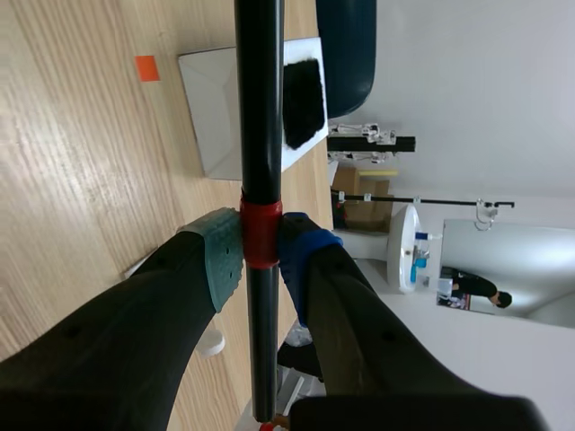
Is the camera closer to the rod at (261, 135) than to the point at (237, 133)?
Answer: Yes.
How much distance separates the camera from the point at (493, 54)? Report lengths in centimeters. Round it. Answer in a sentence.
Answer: The point at (493, 54) sits 149 cm from the camera.
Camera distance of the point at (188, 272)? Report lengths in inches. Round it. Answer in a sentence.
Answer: Looking through the camera, the point at (188, 272) is about 3 in away.
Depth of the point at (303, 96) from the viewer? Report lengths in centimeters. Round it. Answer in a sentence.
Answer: The point at (303, 96) lies at roughly 35 cm from the camera.
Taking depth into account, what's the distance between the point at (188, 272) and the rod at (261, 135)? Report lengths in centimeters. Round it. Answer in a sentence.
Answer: The direct distance between the point at (188, 272) and the rod at (261, 135) works out to 4 cm.
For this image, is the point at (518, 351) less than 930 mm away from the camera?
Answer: No.
